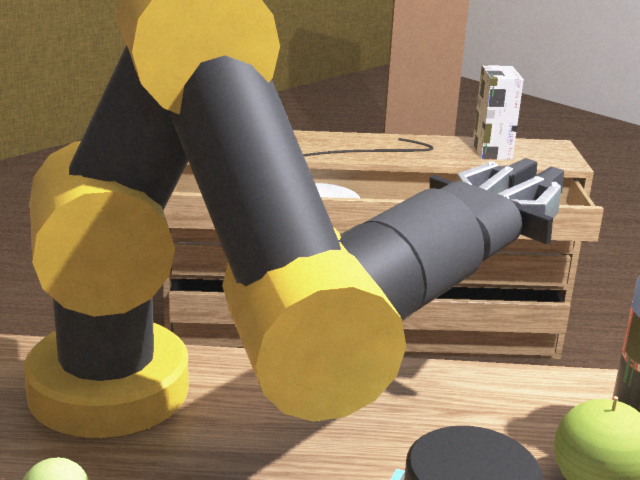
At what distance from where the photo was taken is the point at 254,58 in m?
0.604

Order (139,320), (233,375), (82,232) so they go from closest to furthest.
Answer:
(82,232), (139,320), (233,375)

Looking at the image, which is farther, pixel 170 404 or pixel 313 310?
pixel 170 404

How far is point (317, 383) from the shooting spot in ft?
1.860

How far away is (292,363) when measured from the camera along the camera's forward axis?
0.556 metres

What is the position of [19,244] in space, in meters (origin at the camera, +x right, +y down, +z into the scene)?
(-0.768, 0.012, 2.465)

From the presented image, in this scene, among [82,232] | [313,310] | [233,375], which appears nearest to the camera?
[313,310]

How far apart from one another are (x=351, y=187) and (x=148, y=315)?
4.163 feet

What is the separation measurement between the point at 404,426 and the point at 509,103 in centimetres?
127.6

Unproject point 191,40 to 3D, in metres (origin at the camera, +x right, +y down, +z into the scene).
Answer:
(-0.078, -0.122, 0.588)

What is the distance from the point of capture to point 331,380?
569 millimetres

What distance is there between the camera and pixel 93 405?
0.668 metres

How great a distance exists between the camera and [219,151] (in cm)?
58.9

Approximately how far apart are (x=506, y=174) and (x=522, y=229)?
0.059 m

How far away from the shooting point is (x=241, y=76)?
23.54 inches

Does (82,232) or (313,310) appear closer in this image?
(313,310)

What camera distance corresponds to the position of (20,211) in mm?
2649

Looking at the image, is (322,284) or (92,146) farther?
(92,146)

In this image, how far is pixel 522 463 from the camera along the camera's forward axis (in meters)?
0.458

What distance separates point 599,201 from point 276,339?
251.0 centimetres

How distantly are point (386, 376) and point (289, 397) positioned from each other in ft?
0.198

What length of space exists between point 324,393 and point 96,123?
0.233 m

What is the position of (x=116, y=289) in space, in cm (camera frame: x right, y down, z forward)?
(-13.6, 3.3, 64.5)
